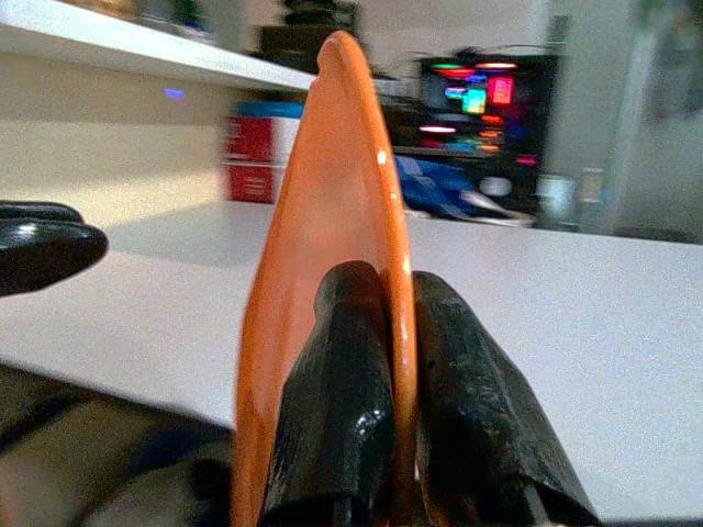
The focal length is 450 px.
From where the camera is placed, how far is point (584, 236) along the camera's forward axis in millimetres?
849

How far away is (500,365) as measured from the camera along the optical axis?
6.3cm

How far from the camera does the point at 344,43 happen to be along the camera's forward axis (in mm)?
96

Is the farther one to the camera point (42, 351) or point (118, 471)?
point (118, 471)

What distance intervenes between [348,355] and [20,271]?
15.3cm

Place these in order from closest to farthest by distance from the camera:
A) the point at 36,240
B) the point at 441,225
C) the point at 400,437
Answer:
the point at 400,437 → the point at 36,240 → the point at 441,225

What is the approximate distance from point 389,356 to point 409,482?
0.018 meters

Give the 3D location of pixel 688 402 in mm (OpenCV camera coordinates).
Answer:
(242, 104, 319)

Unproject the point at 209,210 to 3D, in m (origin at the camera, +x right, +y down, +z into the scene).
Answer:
(-0.286, -0.097, 0.891)

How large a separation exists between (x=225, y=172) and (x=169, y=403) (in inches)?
29.81

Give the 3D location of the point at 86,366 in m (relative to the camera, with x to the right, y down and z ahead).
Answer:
(-0.215, 0.087, 0.359)

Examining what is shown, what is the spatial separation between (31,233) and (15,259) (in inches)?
0.41

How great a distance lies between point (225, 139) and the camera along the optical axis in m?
0.977

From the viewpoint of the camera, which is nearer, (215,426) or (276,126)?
(215,426)

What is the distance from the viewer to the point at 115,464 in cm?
84.8

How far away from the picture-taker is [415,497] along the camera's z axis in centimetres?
6.3

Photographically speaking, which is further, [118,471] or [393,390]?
[118,471]

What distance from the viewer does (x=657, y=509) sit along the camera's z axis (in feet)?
0.752

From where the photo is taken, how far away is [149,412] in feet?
1.021

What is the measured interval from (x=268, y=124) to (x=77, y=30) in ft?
1.524

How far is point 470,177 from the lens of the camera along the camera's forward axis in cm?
101.7

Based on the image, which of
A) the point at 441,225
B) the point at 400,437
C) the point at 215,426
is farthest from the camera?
the point at 441,225

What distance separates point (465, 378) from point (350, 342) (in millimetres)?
17
